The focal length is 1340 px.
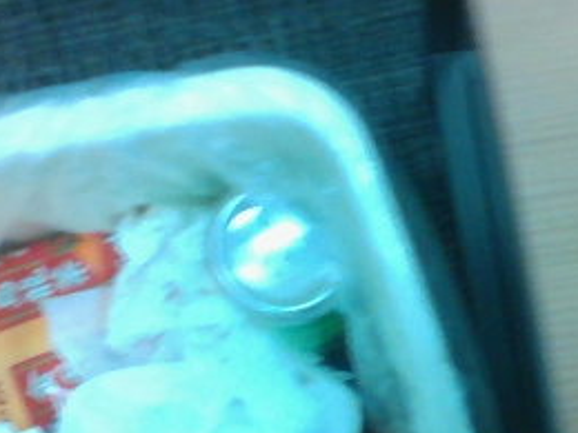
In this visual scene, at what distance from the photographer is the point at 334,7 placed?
968mm

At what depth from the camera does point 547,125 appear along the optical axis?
352mm

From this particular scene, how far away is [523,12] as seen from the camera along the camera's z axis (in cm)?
35.7

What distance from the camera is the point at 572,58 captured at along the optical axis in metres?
0.354

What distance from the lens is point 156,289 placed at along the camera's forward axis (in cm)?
57.6

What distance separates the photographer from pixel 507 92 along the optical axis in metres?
0.354

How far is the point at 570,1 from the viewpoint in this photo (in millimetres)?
356

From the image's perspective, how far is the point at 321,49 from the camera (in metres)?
0.962

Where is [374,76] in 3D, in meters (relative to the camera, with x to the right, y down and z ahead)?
(0.060, -0.098, 0.955)

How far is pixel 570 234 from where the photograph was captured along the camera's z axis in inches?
13.67

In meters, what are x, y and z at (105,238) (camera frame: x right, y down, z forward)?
(-0.077, 0.010, 0.579)
